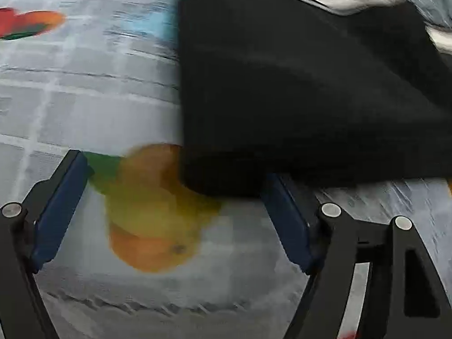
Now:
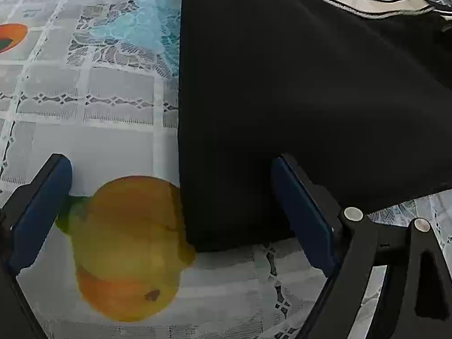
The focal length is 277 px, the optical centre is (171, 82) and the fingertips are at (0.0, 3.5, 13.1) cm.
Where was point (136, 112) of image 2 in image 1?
[167, 93]
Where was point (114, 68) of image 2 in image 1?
[147, 56]
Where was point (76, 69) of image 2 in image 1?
[112, 53]
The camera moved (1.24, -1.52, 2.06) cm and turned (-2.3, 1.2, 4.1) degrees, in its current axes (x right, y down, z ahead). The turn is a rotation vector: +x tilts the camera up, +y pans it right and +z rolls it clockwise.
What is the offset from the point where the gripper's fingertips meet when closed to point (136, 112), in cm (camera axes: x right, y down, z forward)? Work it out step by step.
In image 1: (167, 93)
Lens distortion: small
With the camera's turn undone = (167, 93) rotated by (2.3, -1.2, -4.1) degrees = (162, 82)
Disparity in y = 82 - 112 = -30 px
Pixels from centre = 82 - 82 = 0 px
Depth = (focal length × move down - pixels from centre × move ahead) / disparity = (277 × (-1.52) - 0 × 2.06) / (-30) = (-421.04 - 0) / (-30) = -421.04 / (-30) = 14.0 cm
Right of the camera = (x - centre x) × depth / focal length = (136 - 171) × 14.0 / 277 = -1.8 cm
Down from the camera = (y - centre y) × depth / focal length = (112 - 82) × 14.0 / 277 = 1.5 cm
From the fingertips = (right, down, depth) - fingertips = (-1.8, 1.5, 14.0) - (0.0, 3.5, 13.1) = (-1.8, -2.0, 0.9) cm
Would the fingertips close on that exact spot? maybe
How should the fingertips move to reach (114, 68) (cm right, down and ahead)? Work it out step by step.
In image 1: (147, 56)
Lens distortion: small
With the camera's turn undone = (147, 56) rotated by (2.3, -1.2, -4.1) degrees = (139, 47)
Disparity in x = 139 - 114 = 25 px
Pixels from centre = 139 - 171 = -32 px
Depth = (focal length × move right - pixels from centre × move ahead) / disparity = (277 × 1.24 - (-32) × 2.06) / 25 = (343.48 - (-65.92)) / 25 = 409.4 / 25 = 16.4 cm
Right of the camera = (x - centre x) × depth / focal length = (114 - 171) × 16.4 / 277 = -3.4 cm
Down from the camera = (y - centre y) × depth / focal length = (68 - 82) × 16.4 / 277 = -0.8 cm
From the fingertips = (right, down, depth) - fingertips = (-3.4, -0.8, 16.4) - (0.0, 3.5, 13.1) = (-3.4, -4.3, 3.3) cm
Would the fingertips close on that exact spot? no
